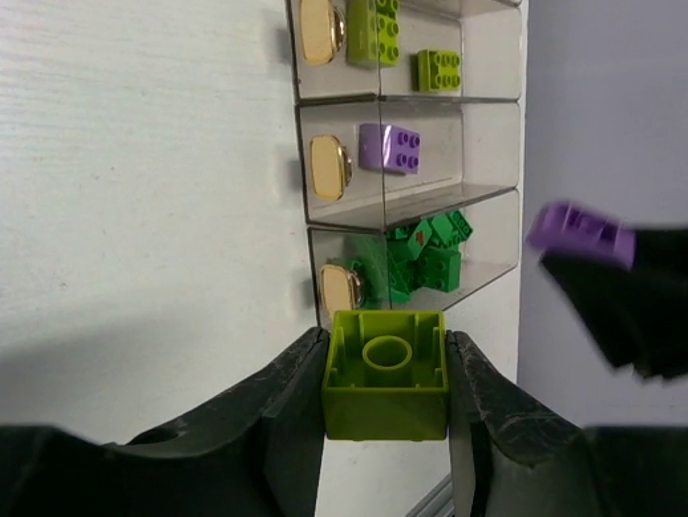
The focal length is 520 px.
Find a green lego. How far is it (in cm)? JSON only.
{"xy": [385, 384], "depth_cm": 14.0}
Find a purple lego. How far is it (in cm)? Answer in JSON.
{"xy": [566, 227], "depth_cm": 30.1}
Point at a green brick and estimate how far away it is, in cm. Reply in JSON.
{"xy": [438, 265], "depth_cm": 43.5}
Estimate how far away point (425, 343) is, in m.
0.153
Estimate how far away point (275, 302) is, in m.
0.343
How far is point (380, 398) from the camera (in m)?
0.130
